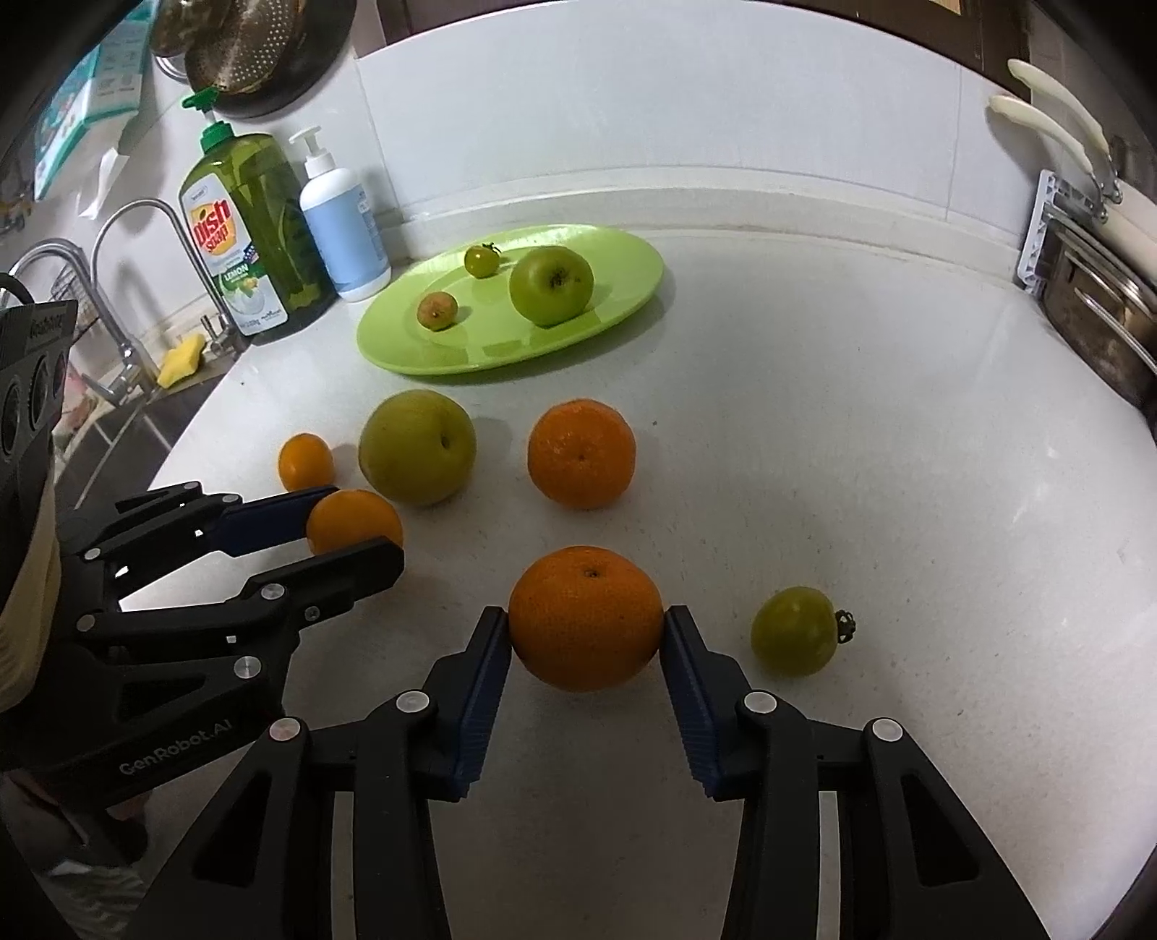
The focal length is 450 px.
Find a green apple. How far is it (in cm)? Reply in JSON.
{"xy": [416, 452], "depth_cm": 16.2}
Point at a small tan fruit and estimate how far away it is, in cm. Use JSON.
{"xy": [440, 308], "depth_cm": 26.6}
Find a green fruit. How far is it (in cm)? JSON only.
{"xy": [797, 631], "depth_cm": 11.7}
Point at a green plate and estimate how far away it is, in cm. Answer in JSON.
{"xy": [488, 338], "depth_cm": 26.5}
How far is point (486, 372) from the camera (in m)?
0.249
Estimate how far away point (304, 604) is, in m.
0.104
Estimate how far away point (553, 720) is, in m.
0.132
